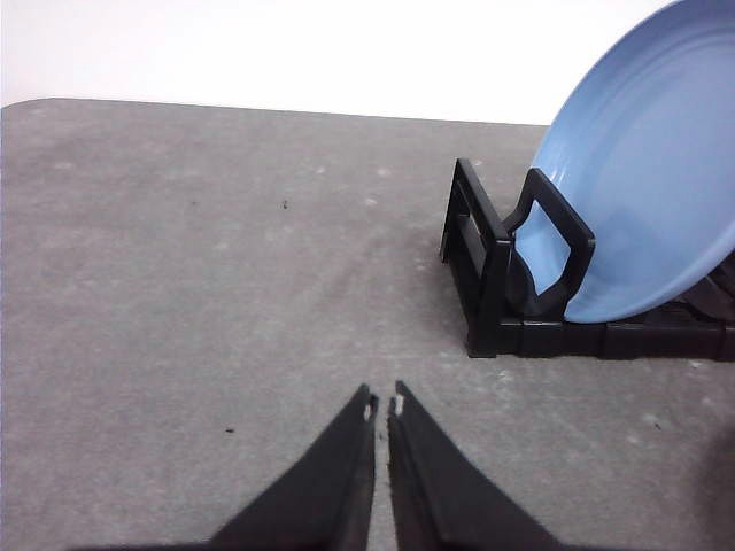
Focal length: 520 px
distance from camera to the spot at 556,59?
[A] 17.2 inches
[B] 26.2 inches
B
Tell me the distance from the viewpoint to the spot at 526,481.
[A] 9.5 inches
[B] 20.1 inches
A
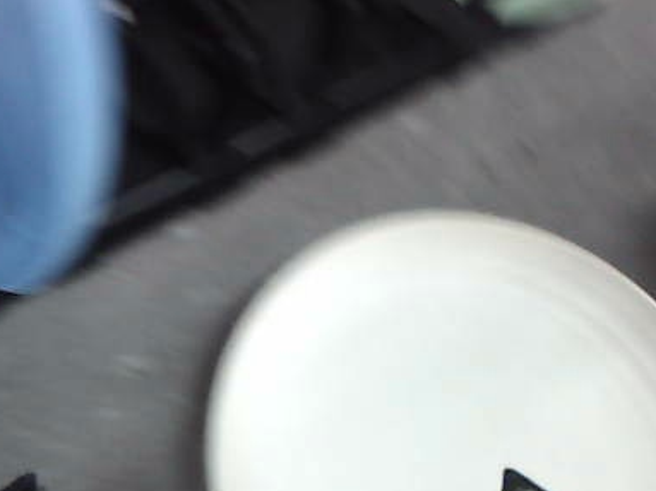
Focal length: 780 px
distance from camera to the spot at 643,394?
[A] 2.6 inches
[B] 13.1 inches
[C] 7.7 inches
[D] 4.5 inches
B
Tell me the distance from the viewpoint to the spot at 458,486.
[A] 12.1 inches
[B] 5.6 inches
A
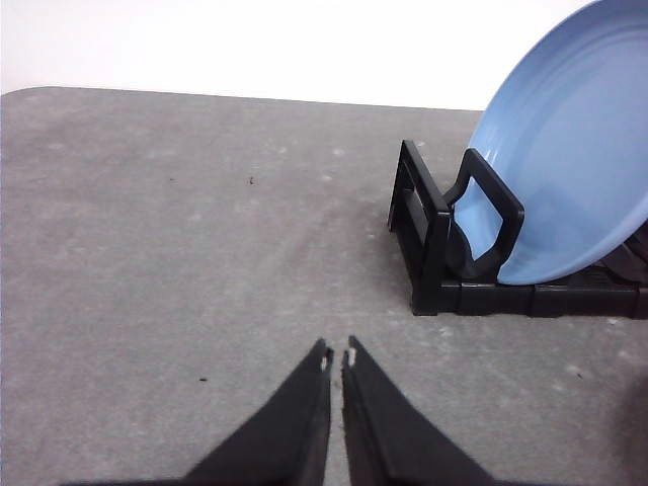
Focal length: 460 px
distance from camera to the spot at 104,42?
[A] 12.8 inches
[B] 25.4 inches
B
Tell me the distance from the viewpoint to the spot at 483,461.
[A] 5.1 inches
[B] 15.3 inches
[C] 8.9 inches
C
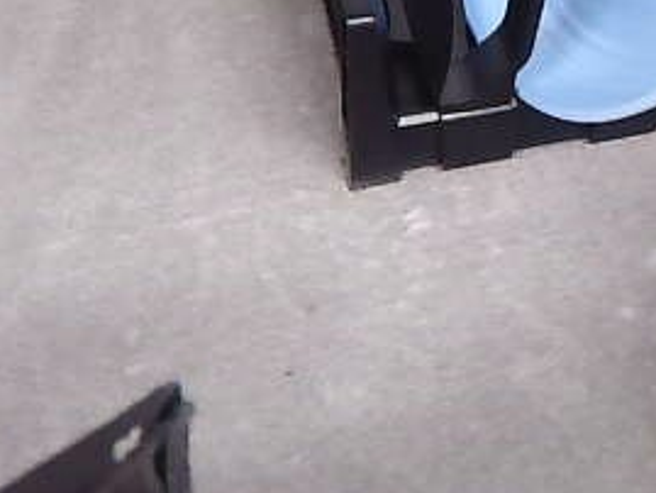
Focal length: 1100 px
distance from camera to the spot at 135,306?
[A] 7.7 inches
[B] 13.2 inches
B
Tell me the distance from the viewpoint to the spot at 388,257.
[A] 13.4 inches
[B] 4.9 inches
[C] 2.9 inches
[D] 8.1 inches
A
